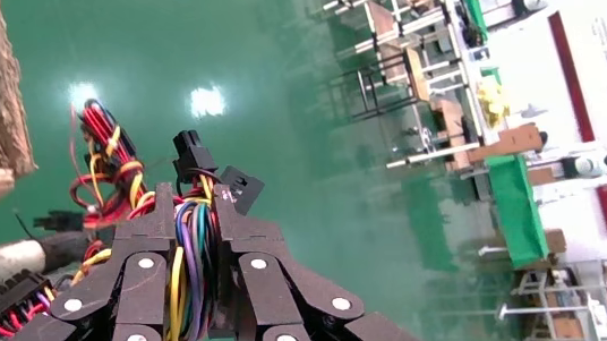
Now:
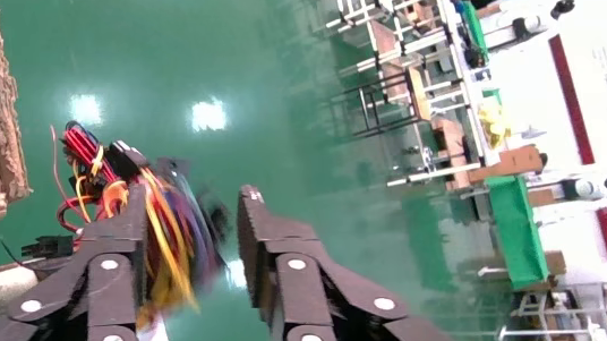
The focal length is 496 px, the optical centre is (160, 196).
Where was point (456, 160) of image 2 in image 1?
[456, 140]
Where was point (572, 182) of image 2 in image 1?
[572, 160]
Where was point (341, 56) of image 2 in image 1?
[339, 38]
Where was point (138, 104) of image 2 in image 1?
[137, 91]
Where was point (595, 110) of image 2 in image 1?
[595, 87]
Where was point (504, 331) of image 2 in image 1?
[505, 309]
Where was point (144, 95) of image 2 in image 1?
[142, 81]
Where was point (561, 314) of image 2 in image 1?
[561, 291]
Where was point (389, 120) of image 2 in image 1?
[387, 102]
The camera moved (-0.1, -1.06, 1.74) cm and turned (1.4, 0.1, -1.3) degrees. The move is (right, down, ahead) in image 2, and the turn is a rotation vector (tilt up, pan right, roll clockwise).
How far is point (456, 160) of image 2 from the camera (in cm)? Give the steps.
Same point in image 1: (456, 140)
Lens distortion: small
With the camera's turn undone = (456, 140) rotated by (-1.4, -0.1, 1.3) degrees = (455, 159)
Parallax in x = 455 - 456 = -1 px, too small to triangulate
Depth: about 352.4 cm
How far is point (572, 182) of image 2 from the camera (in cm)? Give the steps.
Same point in image 1: (572, 160)
Lens distortion: small
With the camera's turn undone = (572, 160) rotated by (-1.4, -0.1, 1.3) degrees = (571, 182)
Parallax in x = 571 - 572 = -1 px, too small to triangulate
Depth: about 423.4 cm
